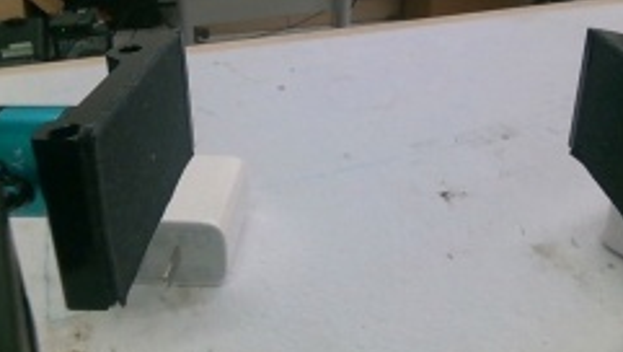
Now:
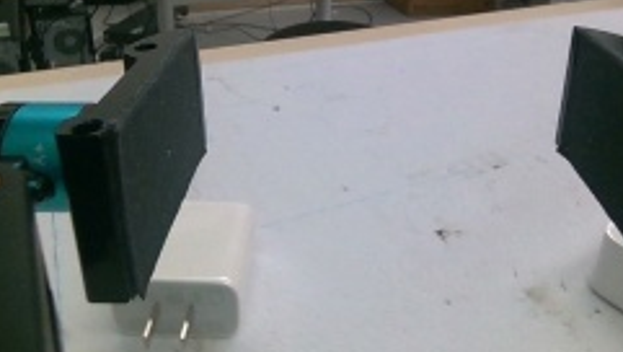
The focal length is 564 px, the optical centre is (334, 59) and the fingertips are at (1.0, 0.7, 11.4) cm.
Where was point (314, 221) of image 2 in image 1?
[313, 184]
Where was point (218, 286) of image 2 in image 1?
[204, 226]
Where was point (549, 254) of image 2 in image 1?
[559, 215]
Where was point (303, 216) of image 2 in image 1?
[302, 179]
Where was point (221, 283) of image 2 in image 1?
[207, 224]
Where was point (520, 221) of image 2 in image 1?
[530, 185]
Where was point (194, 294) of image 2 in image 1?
[180, 236]
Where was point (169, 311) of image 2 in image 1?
[153, 256]
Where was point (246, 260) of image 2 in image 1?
[238, 212]
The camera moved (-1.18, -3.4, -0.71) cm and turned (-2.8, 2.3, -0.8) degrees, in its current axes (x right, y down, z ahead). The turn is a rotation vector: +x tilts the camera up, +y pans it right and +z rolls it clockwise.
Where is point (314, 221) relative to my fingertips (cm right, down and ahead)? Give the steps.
In image 1: (313, 184)
Lens distortion: small
Without the rotation = (313, 184) rotated by (2.8, -2.3, 0.8) degrees = (289, 155)
Shift in y = 155 − 221 = -66 px
Pixels from centre = 155 − 59 = 96 px
Depth = (focal length × move down − pixels from centre × move ahead) ÷ shift = (564 × (-3.4) − 96 × (-0.71)) ÷ (-66) = (-1917.6 − (-68.16)) ÷ (-66) = -1849.44 ÷ (-66) = 28.0 cm
Right of the camera = (x − centre x) × depth ÷ focal length = (314 − 334) × 28.0 ÷ 564 = -1.0 cm
Down from the camera = (y − centre y) × depth ÷ focal length = (221 − 59) × 28.0 ÷ 564 = 8.0 cm
Offset = (right, down, depth) − fingertips = (-1.0, 8.0, 28.0) − (1.0, 0.7, 11.4) = (-2.0, 7.3, 16.6) cm
Between the fingers? no
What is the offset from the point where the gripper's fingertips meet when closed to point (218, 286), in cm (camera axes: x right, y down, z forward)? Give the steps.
In image 1: (204, 226)
Lens distortion: small
Without the rotation = (204, 226) rotated by (2.8, -2.3, 0.8) degrees = (180, 196)
Shift in y = 196 − 286 = -90 px
Pixels from centre = 196 − 59 = 137 px
Depth = (focal length × move down − pixels from centre × move ahead) ÷ shift = (564 × (-3.4) − 137 × (-0.71)) ÷ (-90) = (-1917.6 − (-97.27)) ÷ (-90) = -1820.33 ÷ (-90) = 20.2 cm
Right of the camera = (x − centre x) × depth ÷ focal length = (218 − 334) × 20.2 ÷ 564 = -4.2 cm
Down from the camera = (y − centre y) × depth ÷ focal length = (286 − 59) × 20.2 ÷ 564 = 8.1 cm
Offset = (right, down, depth) − fingertips = (-4.2, 8.1, 20.2) − (1.0, 0.7, 11.4) = (-5.2, 7.4, 8.8) cm
Between the fingers? no
